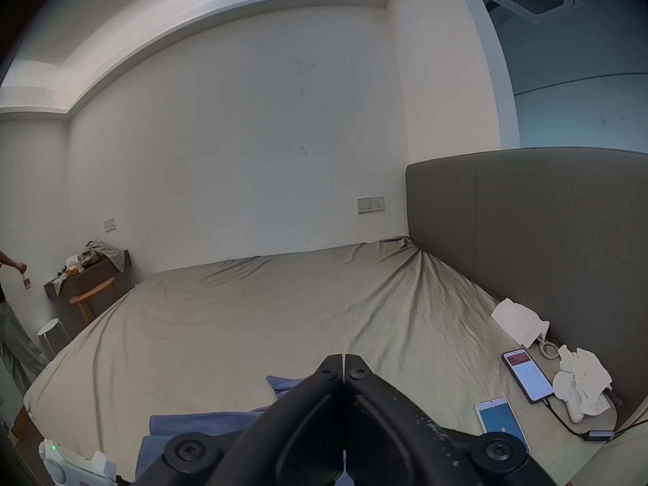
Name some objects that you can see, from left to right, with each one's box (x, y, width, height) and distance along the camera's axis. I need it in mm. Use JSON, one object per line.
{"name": "white wall socket", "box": [357, 196, 28, 18], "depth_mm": 1431}
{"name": "smartphone", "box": [476, 396, 54, 59], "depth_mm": 297}
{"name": "white crumpled tissue", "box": [491, 298, 59, 50], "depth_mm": 483}

